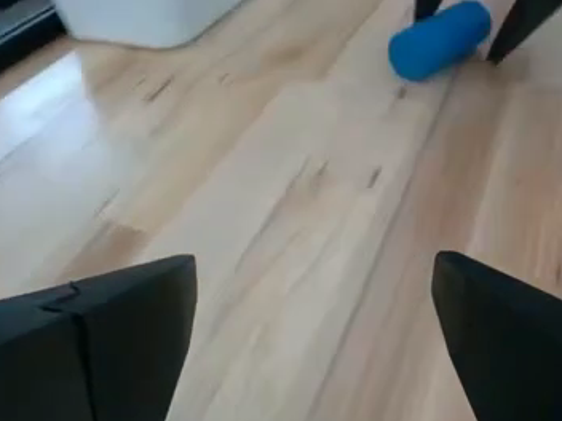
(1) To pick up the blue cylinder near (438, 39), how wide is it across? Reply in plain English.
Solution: It's about 33 mm across.
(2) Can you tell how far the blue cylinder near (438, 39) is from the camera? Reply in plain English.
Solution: 303 mm.
